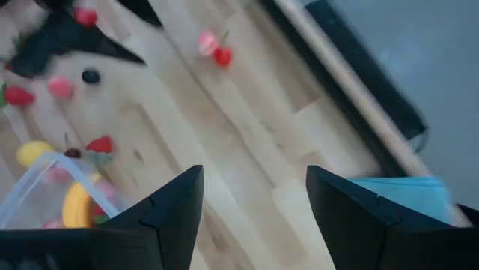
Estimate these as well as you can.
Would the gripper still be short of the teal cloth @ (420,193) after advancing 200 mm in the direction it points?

No.

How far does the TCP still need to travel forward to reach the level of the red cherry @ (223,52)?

262 mm.

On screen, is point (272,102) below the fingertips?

No.

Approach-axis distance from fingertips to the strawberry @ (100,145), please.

236 mm.

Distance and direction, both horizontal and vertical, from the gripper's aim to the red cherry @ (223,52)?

Left: 32 mm / up: 42 mm.

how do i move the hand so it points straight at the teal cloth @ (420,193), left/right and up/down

Right: 203 mm / down: 110 mm.

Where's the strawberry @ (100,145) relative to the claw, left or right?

Left.

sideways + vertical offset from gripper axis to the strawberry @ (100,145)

Left: 216 mm / down: 88 mm.

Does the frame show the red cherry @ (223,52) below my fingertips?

No.

